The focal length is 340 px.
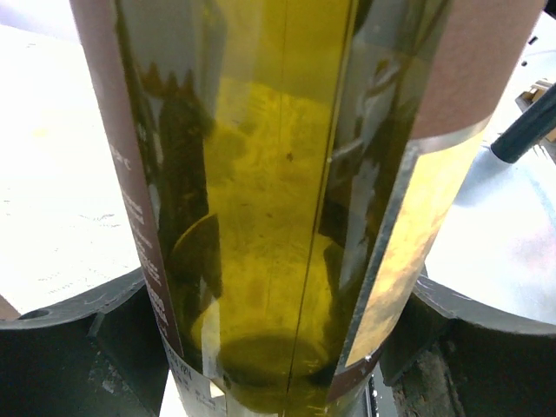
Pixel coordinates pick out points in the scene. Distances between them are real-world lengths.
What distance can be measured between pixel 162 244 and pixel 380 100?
4.5cm

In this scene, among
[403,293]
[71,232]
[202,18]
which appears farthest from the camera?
[71,232]

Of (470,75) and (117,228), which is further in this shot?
(117,228)

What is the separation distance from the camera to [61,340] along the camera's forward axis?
0.064 meters

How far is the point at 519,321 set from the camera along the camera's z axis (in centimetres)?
7.1

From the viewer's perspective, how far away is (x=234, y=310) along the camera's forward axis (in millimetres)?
70

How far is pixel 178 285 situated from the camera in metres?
0.069

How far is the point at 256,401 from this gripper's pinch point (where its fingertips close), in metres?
0.069

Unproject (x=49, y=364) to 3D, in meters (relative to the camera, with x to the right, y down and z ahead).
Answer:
(-0.042, 0.028, 0.061)

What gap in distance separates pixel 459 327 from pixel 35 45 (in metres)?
0.806

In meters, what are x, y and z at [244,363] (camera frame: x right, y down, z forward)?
(-0.008, 0.035, 0.078)

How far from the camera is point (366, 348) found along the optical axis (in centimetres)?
7.7

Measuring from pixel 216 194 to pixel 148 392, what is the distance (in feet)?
0.278

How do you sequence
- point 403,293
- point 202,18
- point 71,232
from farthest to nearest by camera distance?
point 71,232, point 403,293, point 202,18

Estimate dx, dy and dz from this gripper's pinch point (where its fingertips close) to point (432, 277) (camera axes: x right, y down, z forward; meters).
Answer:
(0.252, 0.089, 0.402)

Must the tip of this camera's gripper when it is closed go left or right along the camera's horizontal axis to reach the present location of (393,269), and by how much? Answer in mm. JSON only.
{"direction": "right", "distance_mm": 23}

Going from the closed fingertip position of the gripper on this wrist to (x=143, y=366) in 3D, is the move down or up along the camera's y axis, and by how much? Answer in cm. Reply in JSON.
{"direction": "down", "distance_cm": 2.9}

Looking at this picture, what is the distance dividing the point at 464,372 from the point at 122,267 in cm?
42.8

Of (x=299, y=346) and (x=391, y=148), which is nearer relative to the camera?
(x=391, y=148)

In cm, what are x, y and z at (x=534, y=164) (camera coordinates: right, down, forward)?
(64.6, -11.9, 84.7)

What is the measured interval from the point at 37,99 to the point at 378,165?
667 millimetres

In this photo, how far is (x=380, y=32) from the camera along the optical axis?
43 mm

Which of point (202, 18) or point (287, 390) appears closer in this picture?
point (202, 18)

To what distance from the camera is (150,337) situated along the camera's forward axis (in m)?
0.108

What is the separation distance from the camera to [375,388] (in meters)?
0.421

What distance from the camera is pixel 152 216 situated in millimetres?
61

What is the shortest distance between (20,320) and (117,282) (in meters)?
0.029
